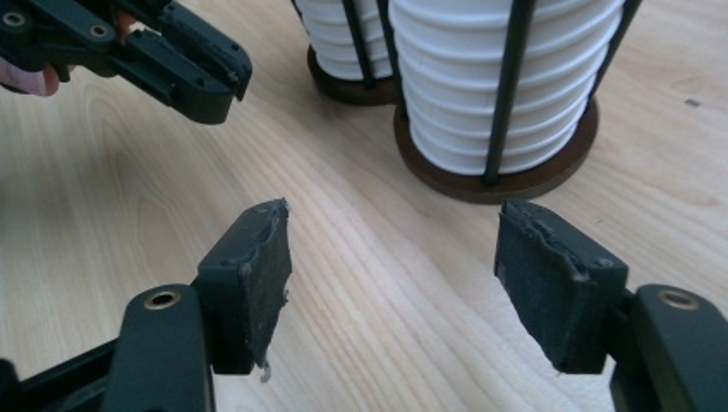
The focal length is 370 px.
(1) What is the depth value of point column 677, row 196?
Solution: 17.1cm
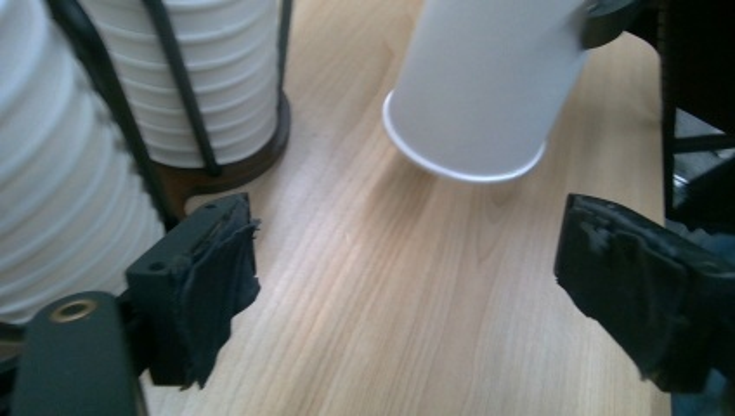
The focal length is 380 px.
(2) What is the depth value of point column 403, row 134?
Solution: 19.6cm
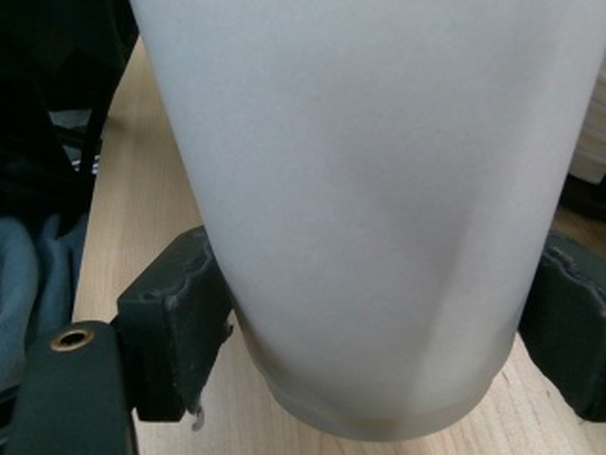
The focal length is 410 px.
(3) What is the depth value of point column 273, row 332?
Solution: 7.4cm
